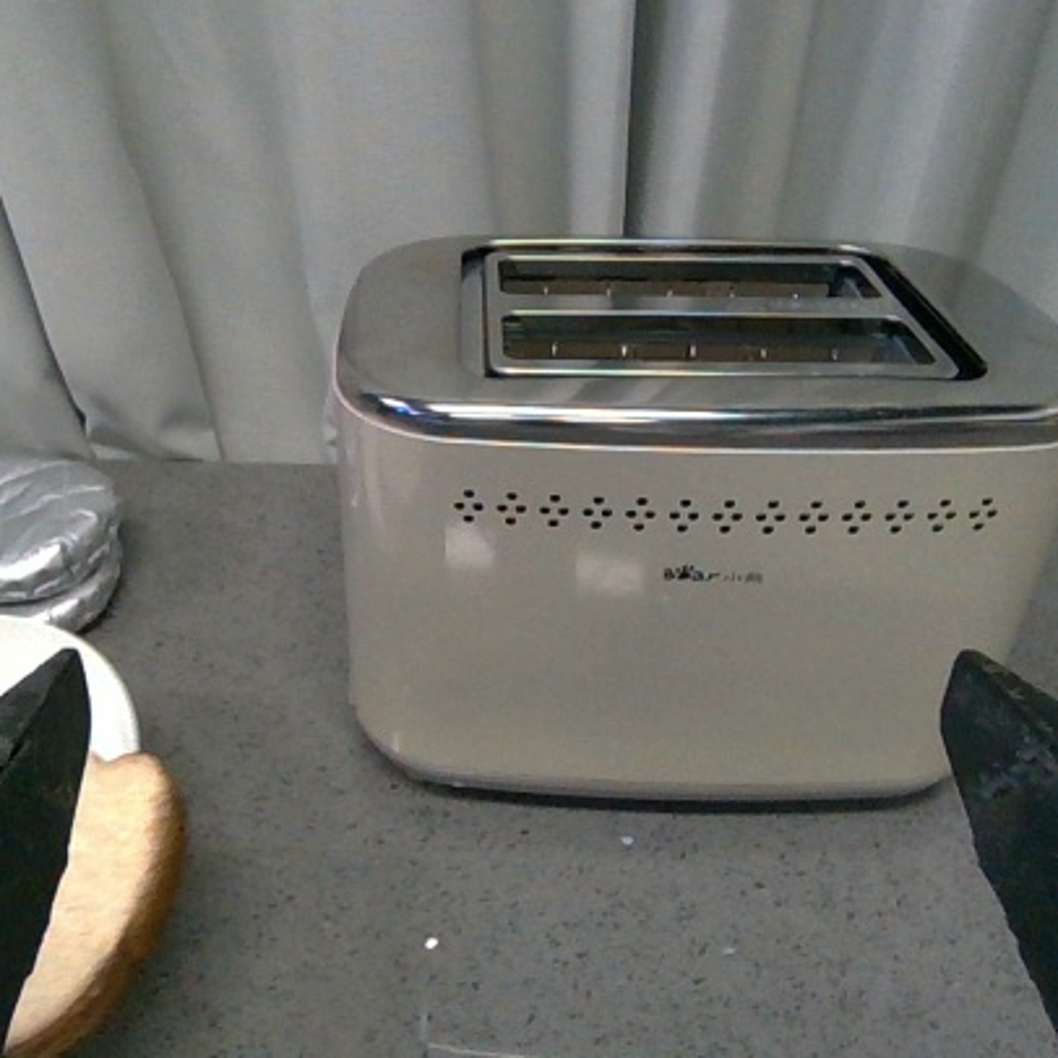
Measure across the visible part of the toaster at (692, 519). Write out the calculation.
Real span ~ 23.2 cm
Opposite edges: (343, 515), (1057, 524)
Span in the image = sqrt((1057 - 343)**2 + (524 - 515)**2) = 714 px
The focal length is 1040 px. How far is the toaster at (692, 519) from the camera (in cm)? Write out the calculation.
Depth = focal length * real span / span in the image = 1040 * 23.2 / 714 = 33.8 cm
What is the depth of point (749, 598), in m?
0.337
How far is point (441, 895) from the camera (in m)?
0.371
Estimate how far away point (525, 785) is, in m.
0.393
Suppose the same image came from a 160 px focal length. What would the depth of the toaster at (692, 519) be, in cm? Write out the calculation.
Depth = focal length * real span / span in the image = 160 * 23.2 / 714 = 5.2 cm
